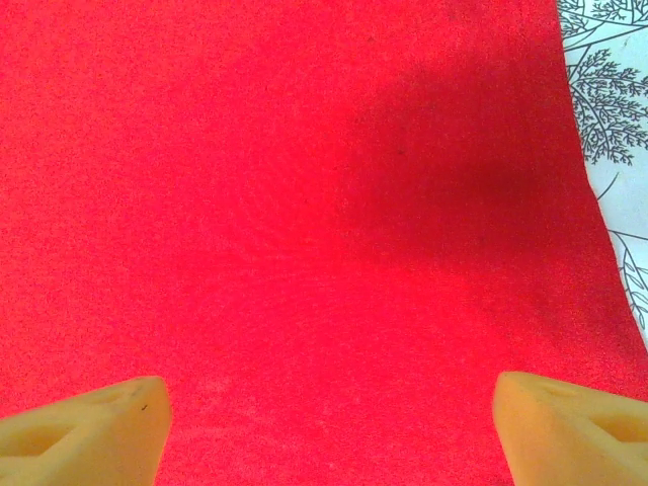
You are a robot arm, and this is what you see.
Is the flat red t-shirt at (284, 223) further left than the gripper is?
Yep
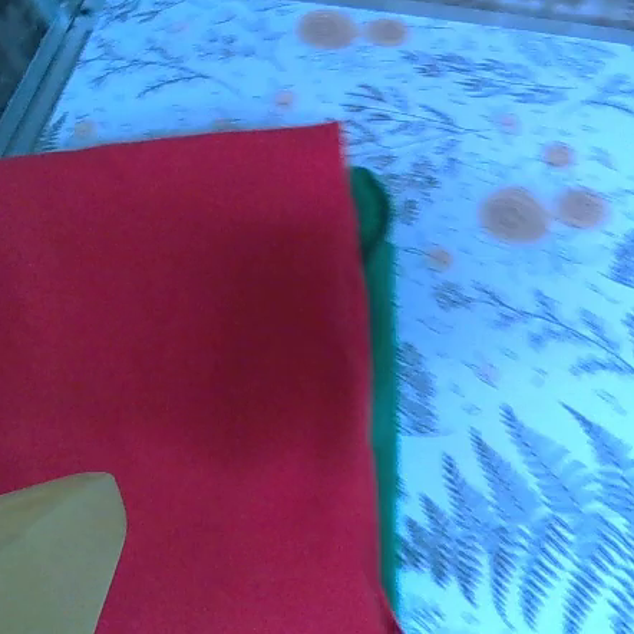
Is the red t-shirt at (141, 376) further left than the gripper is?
Yep
